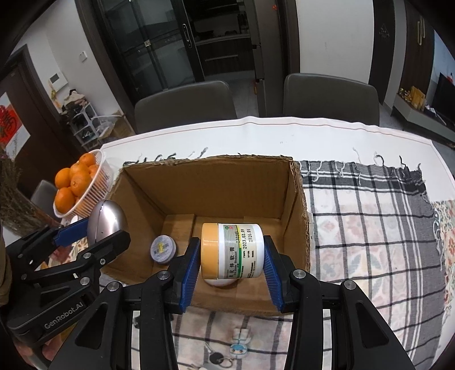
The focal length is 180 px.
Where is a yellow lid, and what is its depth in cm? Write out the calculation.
Pixel: (209, 235)
Edge pixels: (209, 222), (209, 279)
Size in pixels = 279 - 222 = 57 px
Actual size ≈ 3.7 cm
Depth = focal length * actual size / size in pixels = 180 * 3.7 / 57 = 11.7 cm
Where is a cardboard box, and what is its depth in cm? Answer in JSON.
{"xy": [169, 198], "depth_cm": 27.5}
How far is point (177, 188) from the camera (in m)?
0.248
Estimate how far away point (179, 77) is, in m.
1.176
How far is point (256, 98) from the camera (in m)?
1.960
